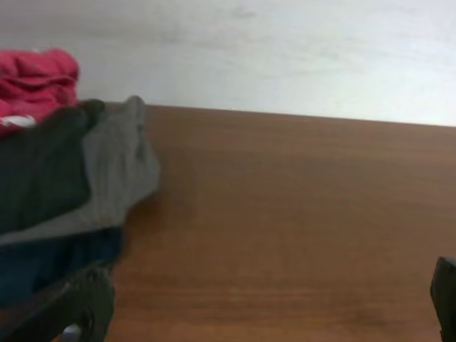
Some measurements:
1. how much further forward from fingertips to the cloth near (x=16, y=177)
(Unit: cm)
About 12.8 cm.
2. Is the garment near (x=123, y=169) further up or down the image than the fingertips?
Up.
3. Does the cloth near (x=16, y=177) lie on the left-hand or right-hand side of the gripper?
Left.
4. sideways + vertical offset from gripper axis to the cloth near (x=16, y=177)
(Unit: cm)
Left 17.9 cm / down 4.0 cm.
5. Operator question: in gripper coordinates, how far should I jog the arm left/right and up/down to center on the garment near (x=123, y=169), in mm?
Left 141 mm / down 71 mm.
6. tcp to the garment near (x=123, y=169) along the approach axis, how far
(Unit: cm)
About 20.0 cm.
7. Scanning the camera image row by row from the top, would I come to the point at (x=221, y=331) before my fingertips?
No.
